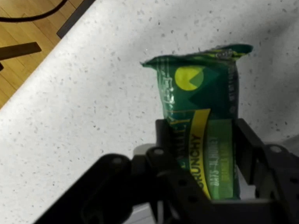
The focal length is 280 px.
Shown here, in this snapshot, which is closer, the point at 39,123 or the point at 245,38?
the point at 245,38

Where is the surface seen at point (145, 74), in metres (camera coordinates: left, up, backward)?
(0.003, 0.032, -0.242)

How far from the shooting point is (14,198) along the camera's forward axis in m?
0.320

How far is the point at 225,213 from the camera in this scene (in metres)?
0.090

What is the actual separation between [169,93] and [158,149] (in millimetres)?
36

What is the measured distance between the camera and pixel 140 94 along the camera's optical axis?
250mm

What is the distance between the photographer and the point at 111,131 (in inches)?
10.56

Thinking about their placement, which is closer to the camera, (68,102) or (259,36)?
(259,36)

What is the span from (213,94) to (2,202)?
0.951 ft

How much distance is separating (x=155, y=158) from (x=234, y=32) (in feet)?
0.461

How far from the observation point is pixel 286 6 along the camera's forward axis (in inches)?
8.08

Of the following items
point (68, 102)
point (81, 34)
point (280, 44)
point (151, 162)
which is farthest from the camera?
point (68, 102)

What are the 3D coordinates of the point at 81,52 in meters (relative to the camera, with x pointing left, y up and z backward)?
(0.058, 0.052, -0.245)

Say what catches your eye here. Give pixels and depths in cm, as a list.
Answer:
- green-wrapped snack bar (196,82): 15.0 cm

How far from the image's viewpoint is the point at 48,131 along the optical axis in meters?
0.281

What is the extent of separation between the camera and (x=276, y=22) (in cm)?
21.0

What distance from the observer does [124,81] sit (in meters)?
0.248

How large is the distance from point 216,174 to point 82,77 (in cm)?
15.0
